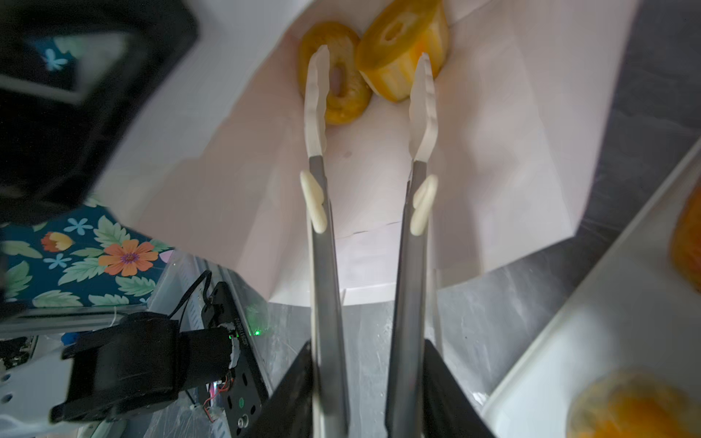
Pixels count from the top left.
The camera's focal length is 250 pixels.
The gripper tips — how far from the white tray near (629,318)? I need it in cm.
approx. 16.2 centimeters
